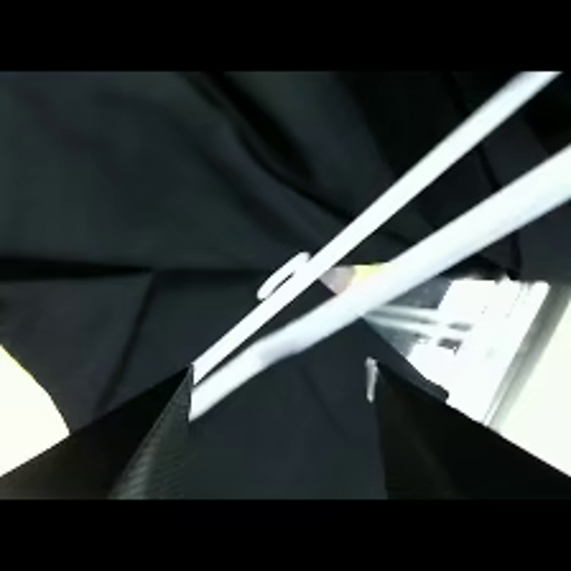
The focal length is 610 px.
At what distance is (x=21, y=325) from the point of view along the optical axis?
251 millimetres

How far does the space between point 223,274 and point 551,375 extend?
0.669ft

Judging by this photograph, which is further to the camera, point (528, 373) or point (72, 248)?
point (528, 373)

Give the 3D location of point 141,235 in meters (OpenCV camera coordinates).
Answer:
(-0.051, -0.024, 0.250)

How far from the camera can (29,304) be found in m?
0.250

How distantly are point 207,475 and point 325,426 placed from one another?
0.063m

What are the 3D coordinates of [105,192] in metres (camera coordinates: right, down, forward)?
(-0.063, -0.041, 0.240)

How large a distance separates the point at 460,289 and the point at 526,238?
0.143 feet

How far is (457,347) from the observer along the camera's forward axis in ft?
1.088

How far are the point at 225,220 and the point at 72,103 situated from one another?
74 mm

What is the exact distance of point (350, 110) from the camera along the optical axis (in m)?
0.255

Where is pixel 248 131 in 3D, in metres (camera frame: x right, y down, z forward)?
(-0.007, -0.065, 0.241)

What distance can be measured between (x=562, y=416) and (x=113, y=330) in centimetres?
25.8

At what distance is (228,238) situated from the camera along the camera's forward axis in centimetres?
26.0

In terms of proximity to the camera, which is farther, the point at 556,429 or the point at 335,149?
the point at 556,429

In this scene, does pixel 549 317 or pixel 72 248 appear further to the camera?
pixel 549 317

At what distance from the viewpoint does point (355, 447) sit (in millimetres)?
312

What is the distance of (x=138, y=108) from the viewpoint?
229 millimetres

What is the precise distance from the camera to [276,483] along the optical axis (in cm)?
29.9

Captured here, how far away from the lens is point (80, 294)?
256 mm

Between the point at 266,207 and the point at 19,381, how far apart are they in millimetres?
127
